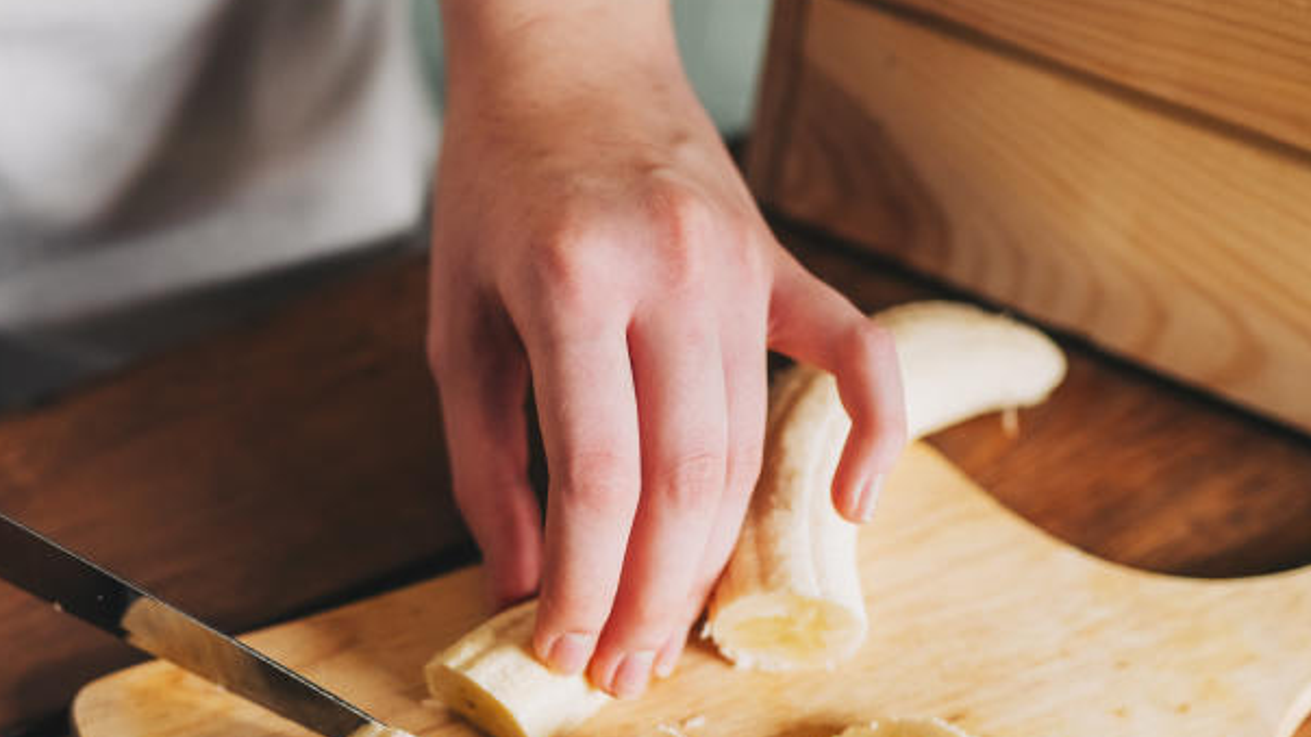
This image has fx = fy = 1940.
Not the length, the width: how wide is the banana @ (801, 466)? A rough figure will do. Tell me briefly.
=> The physical width of the banana @ (801, 466) comes out to 3 cm.
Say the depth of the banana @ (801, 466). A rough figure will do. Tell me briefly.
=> The camera sees the banana @ (801, 466) at a depth of 45 cm.
